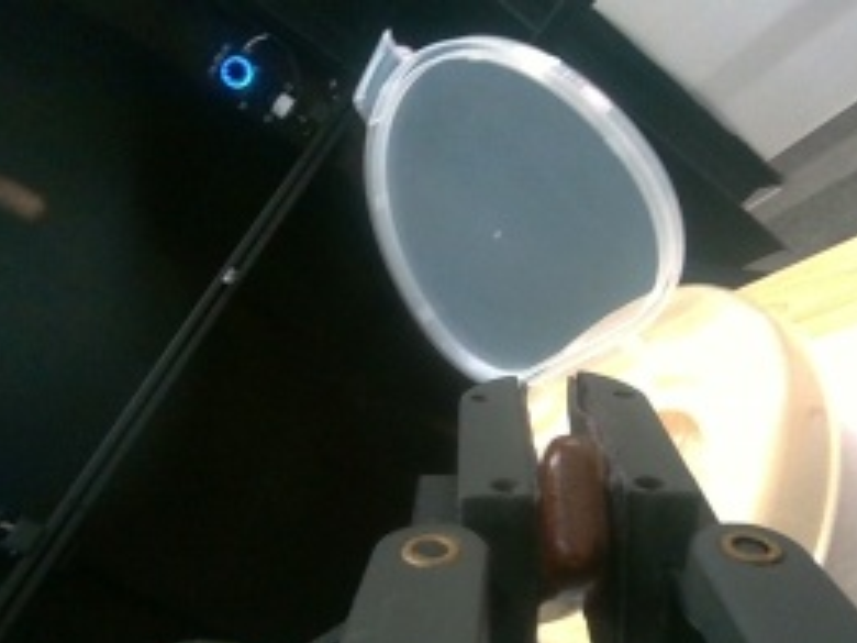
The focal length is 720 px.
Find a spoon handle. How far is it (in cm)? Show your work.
Pixel: (571, 502)
Edge pixels: (573, 436), (573, 585)
Span in pixels = 585 - 436 = 149 px
Physical span: about 1.9 cm
Depth = focal length * physical span / span in pixels = 720 * 1.9 / 149 = 9.2 cm
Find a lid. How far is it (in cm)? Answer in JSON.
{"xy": [522, 222], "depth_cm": 27.0}
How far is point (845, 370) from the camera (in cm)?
39.0
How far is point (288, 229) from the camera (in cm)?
137.8
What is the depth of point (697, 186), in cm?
161.1
